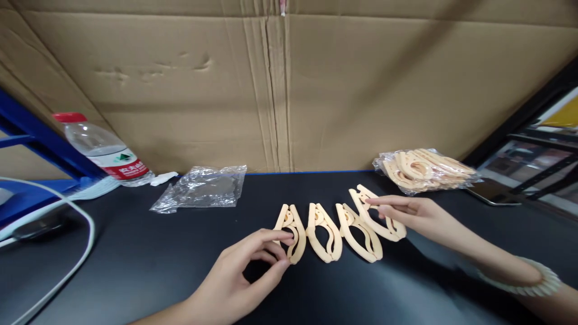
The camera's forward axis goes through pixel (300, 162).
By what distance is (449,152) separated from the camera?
1.563 ft

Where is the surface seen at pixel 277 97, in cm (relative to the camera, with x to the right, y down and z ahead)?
(-5.0, -19.2, 31.8)

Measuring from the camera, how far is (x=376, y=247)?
0.791 feet

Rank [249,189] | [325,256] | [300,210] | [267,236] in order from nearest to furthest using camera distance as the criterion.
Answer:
[267,236] → [325,256] → [300,210] → [249,189]

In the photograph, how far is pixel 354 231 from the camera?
10.61 inches

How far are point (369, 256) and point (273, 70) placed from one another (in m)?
0.47

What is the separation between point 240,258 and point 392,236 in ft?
0.75

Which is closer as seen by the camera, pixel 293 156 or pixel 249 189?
pixel 249 189

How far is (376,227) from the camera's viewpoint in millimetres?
252

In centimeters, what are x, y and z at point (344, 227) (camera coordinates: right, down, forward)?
(8.4, 16.2, 26.9)

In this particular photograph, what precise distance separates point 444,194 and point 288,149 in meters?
0.46

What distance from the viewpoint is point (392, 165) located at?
1.353 ft

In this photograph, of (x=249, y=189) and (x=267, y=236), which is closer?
(x=267, y=236)

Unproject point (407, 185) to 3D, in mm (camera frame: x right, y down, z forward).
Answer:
(268, 76, 356)

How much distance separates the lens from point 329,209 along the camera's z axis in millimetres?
316

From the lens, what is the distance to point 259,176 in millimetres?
448

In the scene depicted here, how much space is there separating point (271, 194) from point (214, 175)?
191mm

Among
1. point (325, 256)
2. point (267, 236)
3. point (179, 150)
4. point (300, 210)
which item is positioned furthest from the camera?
point (179, 150)

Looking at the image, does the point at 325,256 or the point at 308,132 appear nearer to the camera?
the point at 325,256

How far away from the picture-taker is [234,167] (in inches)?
17.19

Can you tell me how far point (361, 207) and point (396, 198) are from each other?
6.7cm

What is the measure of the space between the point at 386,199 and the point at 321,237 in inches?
5.80

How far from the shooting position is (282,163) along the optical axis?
442 millimetres
